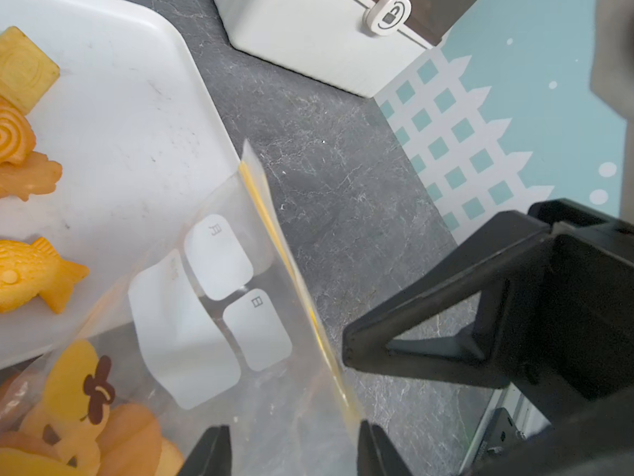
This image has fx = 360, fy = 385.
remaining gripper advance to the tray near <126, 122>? Close to 24 cm.
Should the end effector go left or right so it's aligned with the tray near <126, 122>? It's left for the tray near <126, 122>.
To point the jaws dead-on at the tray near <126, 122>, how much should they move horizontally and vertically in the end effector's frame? You'd move 13 cm left and 4 cm up.
